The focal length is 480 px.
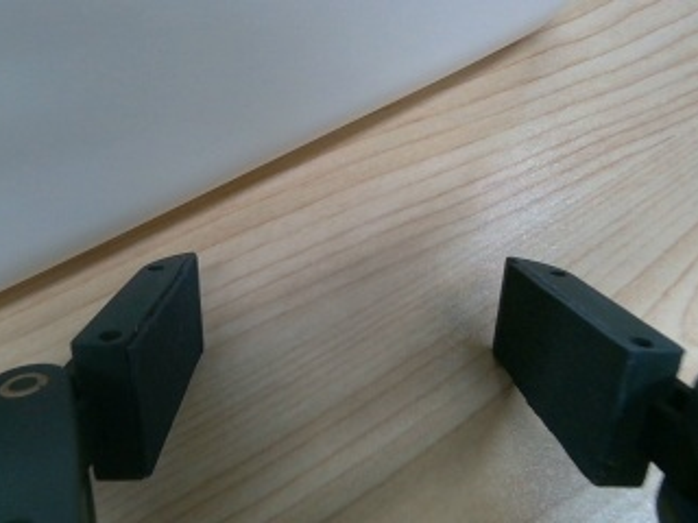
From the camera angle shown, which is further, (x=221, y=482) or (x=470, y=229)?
(x=470, y=229)

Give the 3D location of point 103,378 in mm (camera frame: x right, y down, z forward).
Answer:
(-33, 16, 61)

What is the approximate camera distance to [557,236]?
12.8 centimetres

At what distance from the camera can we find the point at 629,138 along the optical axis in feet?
0.485

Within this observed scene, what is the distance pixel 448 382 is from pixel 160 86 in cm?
8.7

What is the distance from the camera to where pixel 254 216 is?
124 millimetres

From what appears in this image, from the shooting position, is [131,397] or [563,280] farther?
[563,280]

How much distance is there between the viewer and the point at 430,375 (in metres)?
0.107

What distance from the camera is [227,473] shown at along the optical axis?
3.65 inches

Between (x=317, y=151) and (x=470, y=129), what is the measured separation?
1.83 inches

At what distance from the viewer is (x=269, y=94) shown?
0.109 metres

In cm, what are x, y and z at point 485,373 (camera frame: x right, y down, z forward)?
(3.0, 2.5, 10.8)

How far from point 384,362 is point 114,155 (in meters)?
0.074

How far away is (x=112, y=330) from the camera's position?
0.064 metres

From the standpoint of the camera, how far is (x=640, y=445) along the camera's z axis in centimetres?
6.9

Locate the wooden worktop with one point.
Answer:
[408,219]

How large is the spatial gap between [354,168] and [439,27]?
43mm

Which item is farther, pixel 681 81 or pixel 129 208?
pixel 681 81
